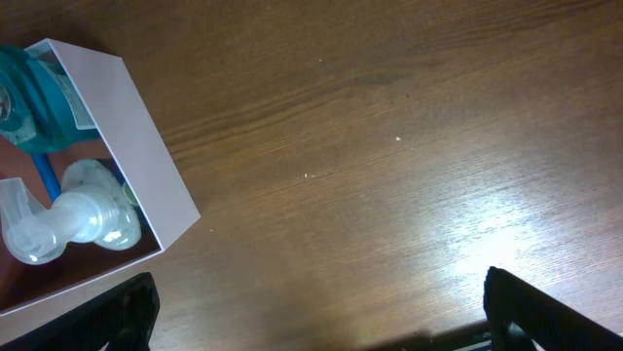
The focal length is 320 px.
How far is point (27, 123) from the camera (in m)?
0.213
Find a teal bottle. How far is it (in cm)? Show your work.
Position in the image: (46, 122)
Edges: (49, 61), (49, 151)
Span in pixels = 151 - 61 = 90 px
Physical span ≈ 6.8 cm
Depth = focal length × physical span / span in pixels = 320 × 6.8 / 90 = 24.2 cm
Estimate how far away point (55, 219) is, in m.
0.208
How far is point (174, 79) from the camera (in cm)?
33.4
